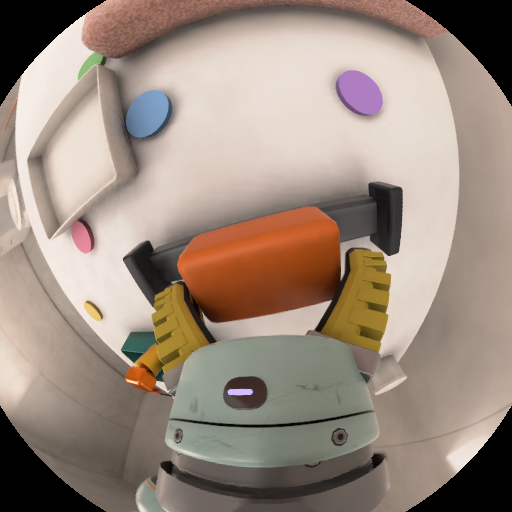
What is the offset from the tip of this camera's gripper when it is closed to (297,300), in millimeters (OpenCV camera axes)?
(17, 6, -17)

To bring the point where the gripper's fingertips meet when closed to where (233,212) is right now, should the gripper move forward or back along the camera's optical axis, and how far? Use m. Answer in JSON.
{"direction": "forward", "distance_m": 0.046}

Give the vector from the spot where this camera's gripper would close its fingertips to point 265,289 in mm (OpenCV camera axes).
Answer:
(-2, -2, -21)

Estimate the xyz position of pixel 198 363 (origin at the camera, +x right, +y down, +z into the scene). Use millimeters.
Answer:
(-16, 30, 42)

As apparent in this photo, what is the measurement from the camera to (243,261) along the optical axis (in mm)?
87

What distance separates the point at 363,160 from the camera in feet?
0.441

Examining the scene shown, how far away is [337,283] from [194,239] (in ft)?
0.304

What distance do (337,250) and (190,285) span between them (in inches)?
3.23

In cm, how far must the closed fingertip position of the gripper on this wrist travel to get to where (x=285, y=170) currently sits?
10.1

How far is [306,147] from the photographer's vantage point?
0.437ft

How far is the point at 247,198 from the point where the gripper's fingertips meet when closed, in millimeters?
84

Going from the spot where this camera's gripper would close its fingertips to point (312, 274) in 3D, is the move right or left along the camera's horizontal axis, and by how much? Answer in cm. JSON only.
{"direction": "right", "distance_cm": 2.3}

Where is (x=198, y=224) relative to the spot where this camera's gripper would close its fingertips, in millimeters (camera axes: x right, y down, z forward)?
(-64, -51, 52)

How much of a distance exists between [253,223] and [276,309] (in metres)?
0.053

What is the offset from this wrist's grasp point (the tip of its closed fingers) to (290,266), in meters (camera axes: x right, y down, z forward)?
(0.010, -0.014, -0.028)

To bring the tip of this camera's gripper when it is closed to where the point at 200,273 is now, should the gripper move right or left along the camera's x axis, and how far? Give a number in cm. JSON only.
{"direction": "left", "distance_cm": 3.7}

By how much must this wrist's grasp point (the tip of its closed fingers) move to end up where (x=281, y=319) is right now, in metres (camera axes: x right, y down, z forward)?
(0.027, 0.067, 0.115)

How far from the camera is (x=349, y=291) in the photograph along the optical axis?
0.232 ft

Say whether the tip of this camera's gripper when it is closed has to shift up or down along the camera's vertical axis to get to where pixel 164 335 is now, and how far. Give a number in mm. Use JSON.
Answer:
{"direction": "down", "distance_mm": 18}

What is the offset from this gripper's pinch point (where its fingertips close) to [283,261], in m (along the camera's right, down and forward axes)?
(0.006, -0.017, -0.029)
